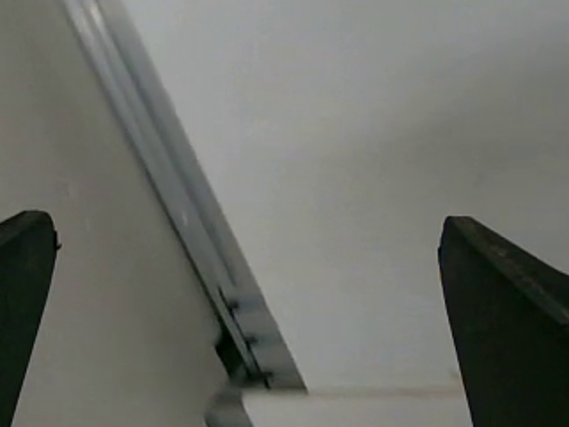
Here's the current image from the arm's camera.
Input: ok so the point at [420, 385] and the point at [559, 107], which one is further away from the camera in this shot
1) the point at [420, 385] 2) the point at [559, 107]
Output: 1
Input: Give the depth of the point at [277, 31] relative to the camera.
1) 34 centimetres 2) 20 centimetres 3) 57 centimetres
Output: 1
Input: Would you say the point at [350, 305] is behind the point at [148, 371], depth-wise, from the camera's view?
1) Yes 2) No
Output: 2
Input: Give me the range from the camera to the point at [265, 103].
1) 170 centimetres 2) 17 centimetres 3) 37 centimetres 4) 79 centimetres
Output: 3
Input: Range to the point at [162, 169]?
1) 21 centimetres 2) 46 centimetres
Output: 2
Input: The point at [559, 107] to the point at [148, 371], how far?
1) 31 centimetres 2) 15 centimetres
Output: 1
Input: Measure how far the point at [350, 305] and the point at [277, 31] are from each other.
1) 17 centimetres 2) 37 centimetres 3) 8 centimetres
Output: 1
